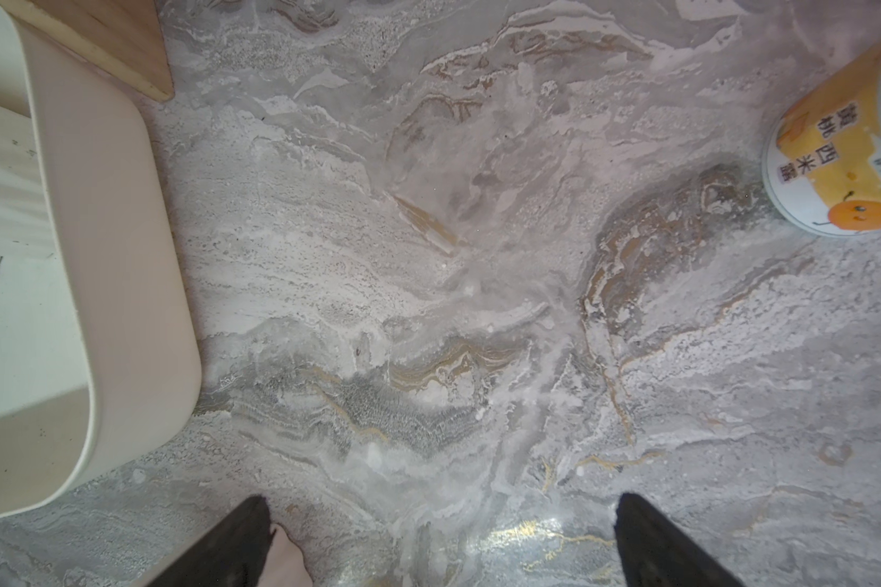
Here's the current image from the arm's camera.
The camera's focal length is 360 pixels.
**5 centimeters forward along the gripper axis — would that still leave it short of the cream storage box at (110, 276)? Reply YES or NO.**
YES.

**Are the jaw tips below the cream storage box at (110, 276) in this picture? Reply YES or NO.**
YES.

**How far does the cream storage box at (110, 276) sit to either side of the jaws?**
17.6 centimeters left.

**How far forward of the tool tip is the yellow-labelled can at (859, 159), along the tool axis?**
9.3 centimeters.

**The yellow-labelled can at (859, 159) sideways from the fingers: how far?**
16.8 centimeters right.

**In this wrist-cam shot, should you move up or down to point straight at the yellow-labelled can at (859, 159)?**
Up.

